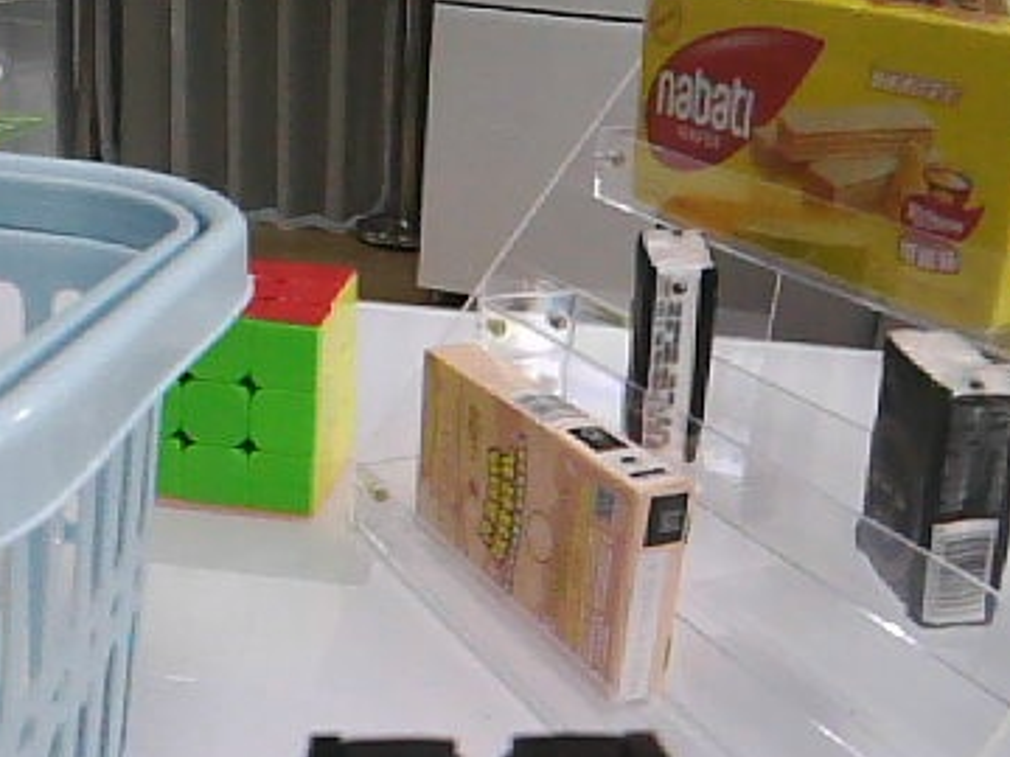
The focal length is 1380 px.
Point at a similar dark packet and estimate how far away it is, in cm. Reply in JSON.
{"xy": [671, 332], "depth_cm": 48.8}
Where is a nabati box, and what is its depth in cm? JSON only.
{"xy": [876, 107], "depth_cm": 46.2}
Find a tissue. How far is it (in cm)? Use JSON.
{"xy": [946, 480], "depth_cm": 38.4}
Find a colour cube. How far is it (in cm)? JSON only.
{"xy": [259, 388], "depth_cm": 59.1}
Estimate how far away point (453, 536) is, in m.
0.57
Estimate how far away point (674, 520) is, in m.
0.46
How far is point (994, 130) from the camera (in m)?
0.42
